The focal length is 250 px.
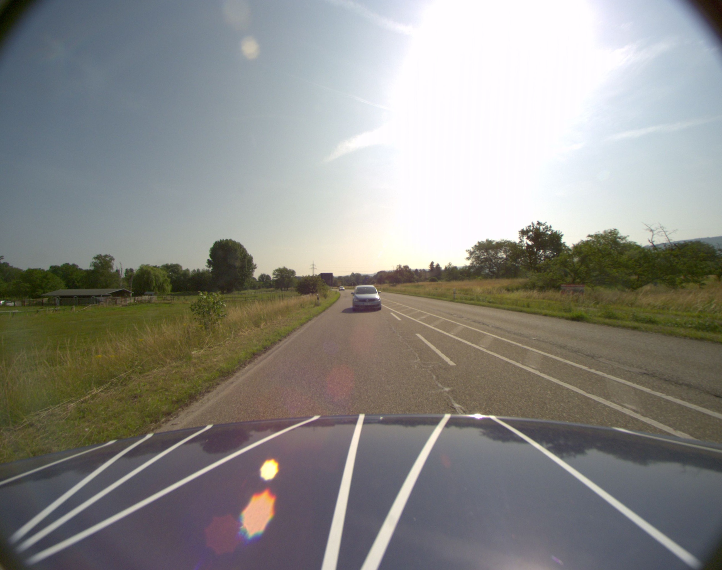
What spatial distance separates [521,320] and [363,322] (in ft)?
21.5

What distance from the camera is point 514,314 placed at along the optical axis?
1186 cm

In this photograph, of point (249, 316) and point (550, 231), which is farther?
point (550, 231)

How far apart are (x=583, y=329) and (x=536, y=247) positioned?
111ft

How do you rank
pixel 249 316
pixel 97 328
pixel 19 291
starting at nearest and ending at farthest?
1. pixel 249 316
2. pixel 97 328
3. pixel 19 291

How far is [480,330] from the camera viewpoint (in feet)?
27.3

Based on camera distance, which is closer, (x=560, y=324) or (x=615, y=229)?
(x=560, y=324)

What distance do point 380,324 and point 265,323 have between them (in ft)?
17.7

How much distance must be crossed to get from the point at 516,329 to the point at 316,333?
6.84 meters

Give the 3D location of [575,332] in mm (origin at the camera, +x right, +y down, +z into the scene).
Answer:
(6536, 1356, 7769)

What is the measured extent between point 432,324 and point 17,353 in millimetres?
24093

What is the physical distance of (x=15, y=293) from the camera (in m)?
76.6

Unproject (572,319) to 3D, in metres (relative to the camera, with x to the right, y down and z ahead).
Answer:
(7.50, 1.15, 9.07)

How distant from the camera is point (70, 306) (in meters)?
51.8

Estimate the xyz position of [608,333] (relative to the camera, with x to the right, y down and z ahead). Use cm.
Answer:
(730, 134, 751)

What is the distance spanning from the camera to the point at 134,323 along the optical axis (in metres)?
26.2

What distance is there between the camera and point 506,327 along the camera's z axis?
29.2 ft

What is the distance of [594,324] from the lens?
851 cm

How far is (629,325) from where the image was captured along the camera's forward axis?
28.4 feet

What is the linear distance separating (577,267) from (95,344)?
37.6 m

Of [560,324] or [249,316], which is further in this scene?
[249,316]

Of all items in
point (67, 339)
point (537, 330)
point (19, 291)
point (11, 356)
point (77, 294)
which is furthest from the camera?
point (19, 291)

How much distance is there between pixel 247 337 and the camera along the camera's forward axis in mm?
9469
